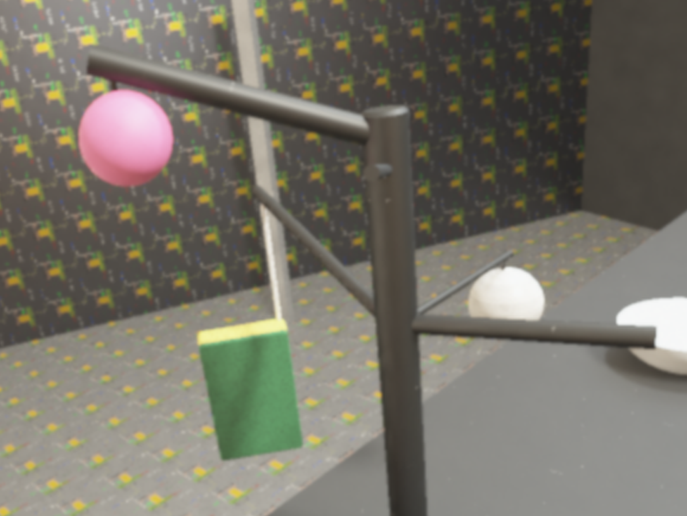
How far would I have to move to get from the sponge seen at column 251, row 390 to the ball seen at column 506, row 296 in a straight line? approximately 0.198 metres
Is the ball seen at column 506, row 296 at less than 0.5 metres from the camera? yes
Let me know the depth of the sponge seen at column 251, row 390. approximately 0.508 metres
